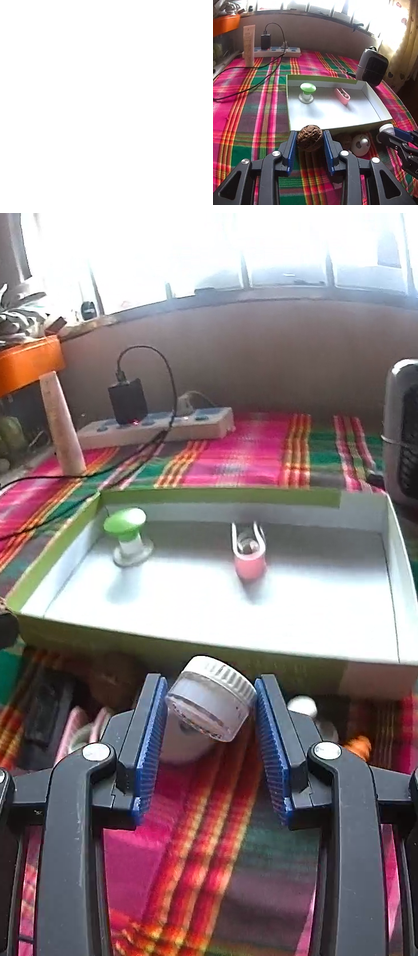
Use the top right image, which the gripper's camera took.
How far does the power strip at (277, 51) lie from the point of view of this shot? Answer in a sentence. In this image, the depth of the power strip at (277, 51) is roughly 0.364 m.
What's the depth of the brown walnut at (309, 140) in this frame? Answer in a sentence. The brown walnut at (309, 140) is at a depth of 0.102 m.
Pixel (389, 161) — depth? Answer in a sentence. The picture puts pixel (389, 161) at a depth of 0.160 m.
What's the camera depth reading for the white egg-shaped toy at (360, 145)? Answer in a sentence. From the look of it, the white egg-shaped toy at (360, 145) is 0.159 m from the camera.
